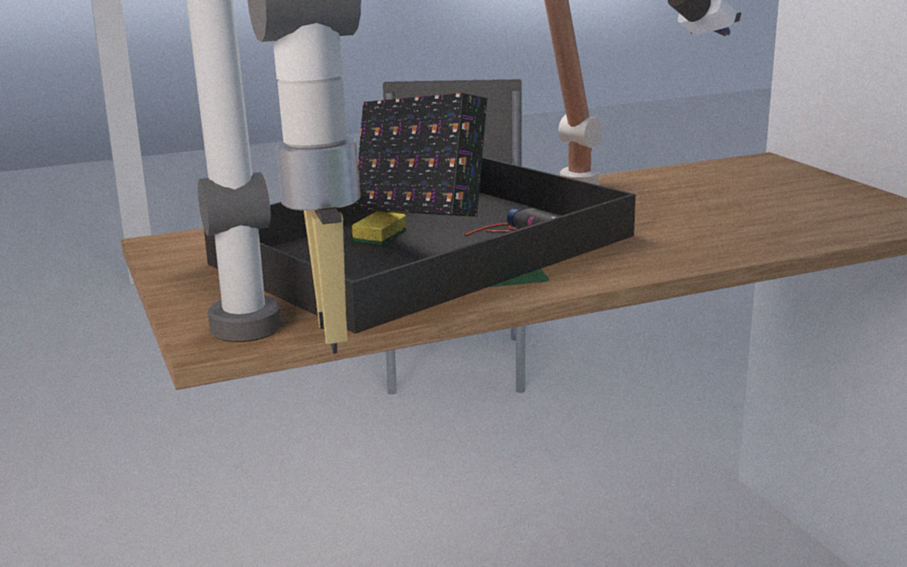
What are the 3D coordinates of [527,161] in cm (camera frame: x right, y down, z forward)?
(39.4, -64.7, 570.0)

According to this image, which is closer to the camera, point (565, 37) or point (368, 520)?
point (565, 37)

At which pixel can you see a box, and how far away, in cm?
(422,154), 173.3 cm

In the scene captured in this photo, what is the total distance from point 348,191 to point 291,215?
902 mm

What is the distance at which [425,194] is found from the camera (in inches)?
67.79

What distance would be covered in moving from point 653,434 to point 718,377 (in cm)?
42.9

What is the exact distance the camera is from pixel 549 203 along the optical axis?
6.463 feet

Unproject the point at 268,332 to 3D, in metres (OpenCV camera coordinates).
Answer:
(-0.253, 0.066, 1.462)

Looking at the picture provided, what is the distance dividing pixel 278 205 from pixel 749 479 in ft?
4.78

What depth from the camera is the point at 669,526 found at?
2.50 m

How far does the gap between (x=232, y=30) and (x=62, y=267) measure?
3.19 m

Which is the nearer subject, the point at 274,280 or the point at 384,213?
the point at 274,280

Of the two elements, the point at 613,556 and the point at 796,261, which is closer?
the point at 796,261

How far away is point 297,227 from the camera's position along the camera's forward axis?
72.75 inches

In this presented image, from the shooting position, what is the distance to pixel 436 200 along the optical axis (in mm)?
1699

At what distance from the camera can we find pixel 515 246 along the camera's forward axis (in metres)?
1.65

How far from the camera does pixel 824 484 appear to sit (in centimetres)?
237.8

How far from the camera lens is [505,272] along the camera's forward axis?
1647 mm
